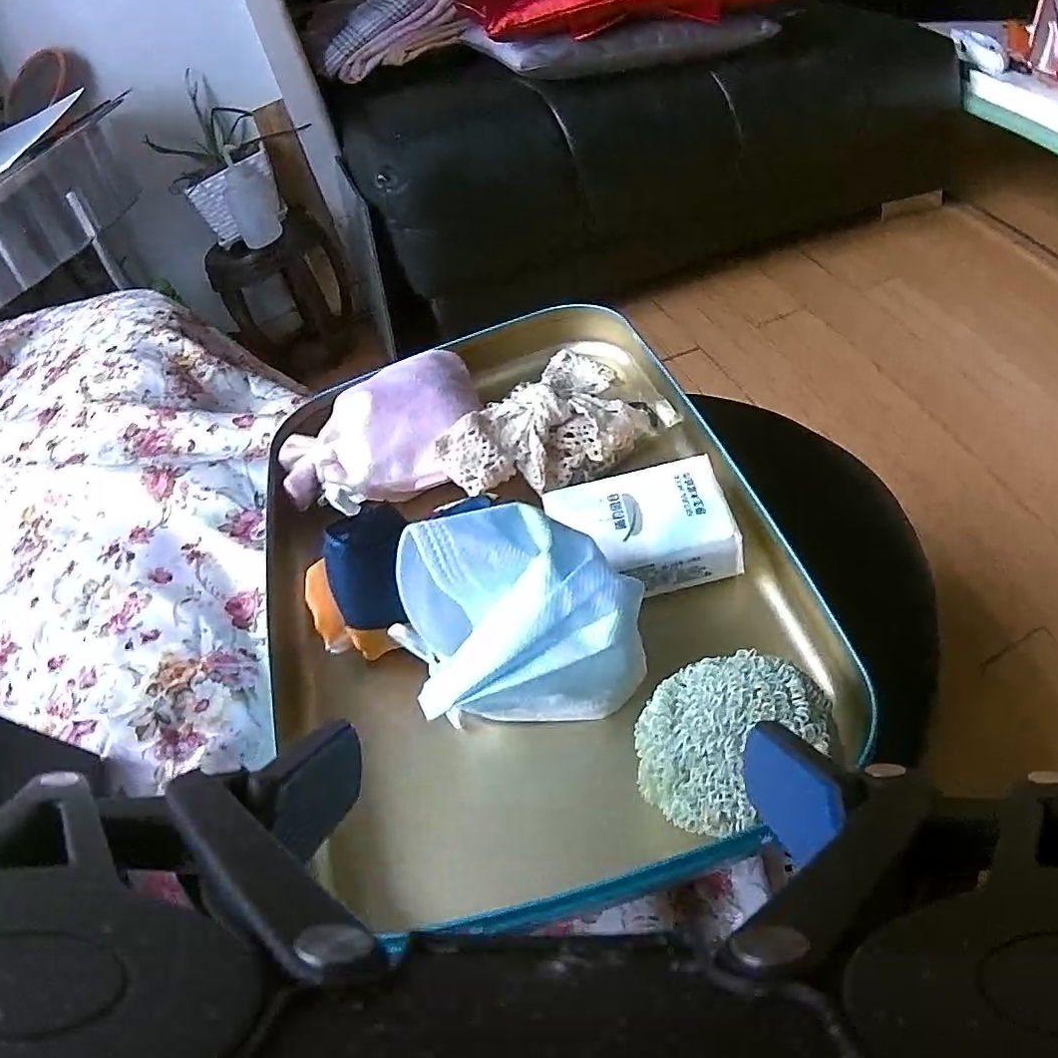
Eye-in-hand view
Query: Which way, left or right, should the view swing so the shot moves off the pink pouch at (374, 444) and onto the white tissue pack?
Result: Right
Query: If the pink pouch were nudged slightly leftward in the image, would it get farther sideways from the white tissue pack?
Result: Yes
